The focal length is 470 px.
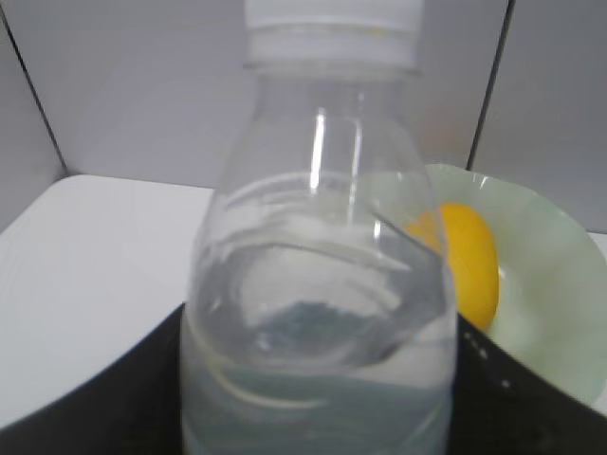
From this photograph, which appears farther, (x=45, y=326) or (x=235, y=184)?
(x=235, y=184)

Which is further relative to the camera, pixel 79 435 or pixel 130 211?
pixel 130 211

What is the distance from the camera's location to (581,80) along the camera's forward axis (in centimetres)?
32.5

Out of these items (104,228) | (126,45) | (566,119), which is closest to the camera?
(566,119)

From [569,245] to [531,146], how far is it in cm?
8.8

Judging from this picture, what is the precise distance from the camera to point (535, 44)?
0.314 m

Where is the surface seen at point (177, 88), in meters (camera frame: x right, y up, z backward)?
(-0.106, 0.103, -0.396)

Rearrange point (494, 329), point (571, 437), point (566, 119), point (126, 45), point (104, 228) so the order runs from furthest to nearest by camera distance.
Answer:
point (104, 228) > point (126, 45) > point (566, 119) > point (494, 329) > point (571, 437)

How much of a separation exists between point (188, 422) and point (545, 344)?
0.250 meters

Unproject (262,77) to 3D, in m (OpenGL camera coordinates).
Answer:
(-0.036, 0.114, -0.399)

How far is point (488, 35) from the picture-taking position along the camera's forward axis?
31.6cm

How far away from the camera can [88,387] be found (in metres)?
0.080

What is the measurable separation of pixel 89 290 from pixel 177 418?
300 millimetres

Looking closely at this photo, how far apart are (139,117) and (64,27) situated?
0.089 m

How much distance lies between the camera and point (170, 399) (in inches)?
3.62

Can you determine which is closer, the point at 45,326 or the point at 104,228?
the point at 45,326

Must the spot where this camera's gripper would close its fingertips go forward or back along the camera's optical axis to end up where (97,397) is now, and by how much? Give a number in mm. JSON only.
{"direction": "back", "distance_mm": 45}

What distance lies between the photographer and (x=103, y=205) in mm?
444

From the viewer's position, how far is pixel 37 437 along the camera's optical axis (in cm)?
6.4

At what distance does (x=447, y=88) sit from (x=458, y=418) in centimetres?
29.6

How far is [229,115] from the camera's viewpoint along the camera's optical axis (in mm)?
403

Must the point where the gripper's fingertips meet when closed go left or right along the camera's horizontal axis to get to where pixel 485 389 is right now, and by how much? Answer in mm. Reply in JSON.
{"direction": "right", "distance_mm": 29}

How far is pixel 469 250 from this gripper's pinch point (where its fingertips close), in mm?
207

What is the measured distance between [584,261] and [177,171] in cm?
34.8

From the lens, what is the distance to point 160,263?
38.3 centimetres

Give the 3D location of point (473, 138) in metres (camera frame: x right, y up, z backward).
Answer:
(0.134, 0.057, -0.371)

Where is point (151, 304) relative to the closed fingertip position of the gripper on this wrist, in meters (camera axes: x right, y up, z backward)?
(-0.116, -0.039, -0.230)
